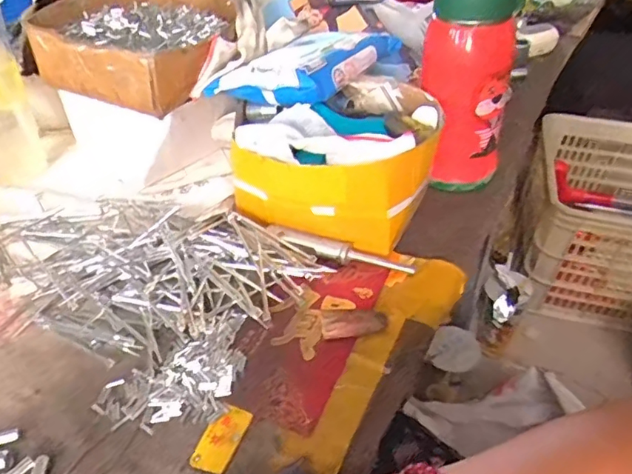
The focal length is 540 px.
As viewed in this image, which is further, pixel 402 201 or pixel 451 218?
pixel 451 218

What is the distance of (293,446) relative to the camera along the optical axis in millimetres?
346

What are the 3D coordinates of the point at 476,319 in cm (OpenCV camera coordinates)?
(31.6, 16.2, 105.1)

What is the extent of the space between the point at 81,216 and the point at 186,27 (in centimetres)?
23.2

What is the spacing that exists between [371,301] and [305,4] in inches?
15.02

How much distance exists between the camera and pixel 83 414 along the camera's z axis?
37.1 cm

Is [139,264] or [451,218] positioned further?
[451,218]

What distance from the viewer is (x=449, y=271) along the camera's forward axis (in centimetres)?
45.0

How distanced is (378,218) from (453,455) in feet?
0.745

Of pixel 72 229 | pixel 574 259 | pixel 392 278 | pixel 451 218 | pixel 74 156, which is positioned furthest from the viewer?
pixel 574 259

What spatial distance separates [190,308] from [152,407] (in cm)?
8.4

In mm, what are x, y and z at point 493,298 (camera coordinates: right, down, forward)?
(322, 112, 969)

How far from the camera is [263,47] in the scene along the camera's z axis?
21.07 inches

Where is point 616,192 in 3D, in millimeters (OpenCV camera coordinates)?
(724, -108, 1293)

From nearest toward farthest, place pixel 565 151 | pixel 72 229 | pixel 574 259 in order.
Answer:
pixel 72 229, pixel 574 259, pixel 565 151

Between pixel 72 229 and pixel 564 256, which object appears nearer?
pixel 72 229

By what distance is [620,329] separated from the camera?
111.6 centimetres

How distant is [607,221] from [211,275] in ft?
2.701

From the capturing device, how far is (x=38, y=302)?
0.446 m

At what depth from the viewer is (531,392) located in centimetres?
87.2

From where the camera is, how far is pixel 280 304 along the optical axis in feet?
1.409

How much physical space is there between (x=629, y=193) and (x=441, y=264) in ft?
3.471

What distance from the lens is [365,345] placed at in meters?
0.397
